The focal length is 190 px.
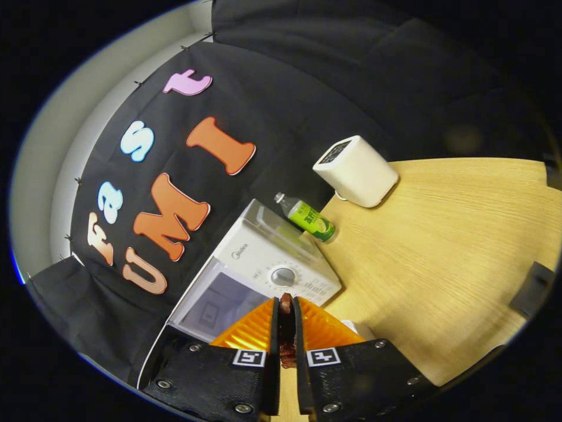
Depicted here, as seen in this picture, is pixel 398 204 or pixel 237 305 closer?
pixel 398 204

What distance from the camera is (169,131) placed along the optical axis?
2.223ft

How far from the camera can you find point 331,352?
54 millimetres

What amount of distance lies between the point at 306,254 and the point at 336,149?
31.3 centimetres

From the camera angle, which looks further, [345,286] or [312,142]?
[312,142]

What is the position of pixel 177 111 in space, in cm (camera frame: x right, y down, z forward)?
(-49.0, -53.1, 66.4)

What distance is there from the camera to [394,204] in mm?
356

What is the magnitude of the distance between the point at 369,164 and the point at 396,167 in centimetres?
14.2

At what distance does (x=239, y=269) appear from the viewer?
29.0cm

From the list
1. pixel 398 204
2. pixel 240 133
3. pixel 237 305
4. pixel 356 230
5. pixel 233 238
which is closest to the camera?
pixel 233 238

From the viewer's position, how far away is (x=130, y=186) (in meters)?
0.703

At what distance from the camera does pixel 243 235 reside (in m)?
0.280

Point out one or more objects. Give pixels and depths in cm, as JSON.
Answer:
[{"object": "white boxy microwave oven", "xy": [271, 269], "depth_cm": 28.9}]

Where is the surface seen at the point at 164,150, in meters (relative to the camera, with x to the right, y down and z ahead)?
(-0.527, -0.314, 0.691)

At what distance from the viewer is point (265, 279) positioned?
0.961 feet

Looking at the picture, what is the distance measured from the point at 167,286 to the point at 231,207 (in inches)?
26.16

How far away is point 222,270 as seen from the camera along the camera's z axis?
1.056 feet

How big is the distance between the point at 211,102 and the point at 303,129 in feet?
1.468
